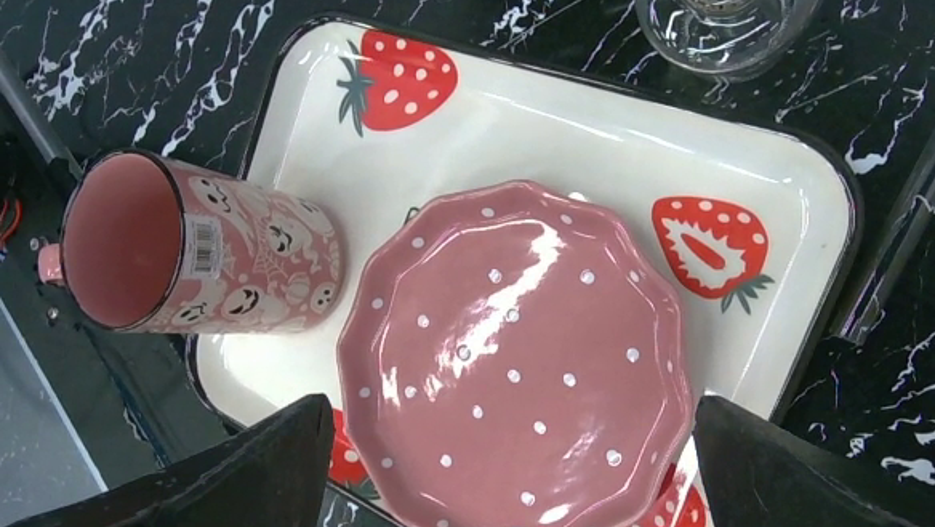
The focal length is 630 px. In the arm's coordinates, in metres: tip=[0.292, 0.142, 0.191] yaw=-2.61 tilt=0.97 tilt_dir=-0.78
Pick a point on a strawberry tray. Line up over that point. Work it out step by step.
Strawberry tray: pixel (381, 120)
Spot straight below the gripper: (640, 383)
Gap right in the image ≈ -0.153 m
Gap up in the image ≈ 0.157 m
Image right, in the arm's axes = (cos(yaw), sin(yaw)) = (cos(-2.61), sin(-2.61)) = (-0.862, -0.507)
Image up, in the arm's axes = (-sin(yaw), cos(yaw)) = (0.507, -0.862)
Move = gap right × image right + gap up × image up = -0.153 × (-0.862, -0.507) + 0.157 × (0.507, -0.862) = (0.211, -0.058) m
Goal = tip + move = (0.292, 0.142) + (0.211, -0.058) = (0.503, 0.084) m
Length of the move = √(0.211² + (-0.058)²) = 0.219 m
Lined up to begin with (within 0.02 m)? 0.219 ≥ 0.02, so no
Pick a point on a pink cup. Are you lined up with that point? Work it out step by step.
Pink cup: pixel (176, 247)
Spot straight below the gripper: (640, 383)
Gap right in the image ≈ -0.184 m
Gap up in the image ≈ 0.063 m
Image right, in the arm's axes = (cos(yaw), sin(yaw)) = (cos(-2.61), sin(-2.61)) = (-0.862, -0.507)
Image up, in the arm's axes = (-sin(yaw), cos(yaw)) = (0.507, -0.862)
Move = gap right × image right + gap up × image up = -0.184 × (-0.862, -0.507) + 0.063 × (0.507, -0.862) = (0.191, 0.039) m
Goal = tip + move = (0.292, 0.142) + (0.191, 0.039) = (0.483, 0.181) m
Length of the move = √(0.191² + 0.039²) = 0.195 m
Lined up (within 0.02 m)? 0.195 ≥ 0.02, so no
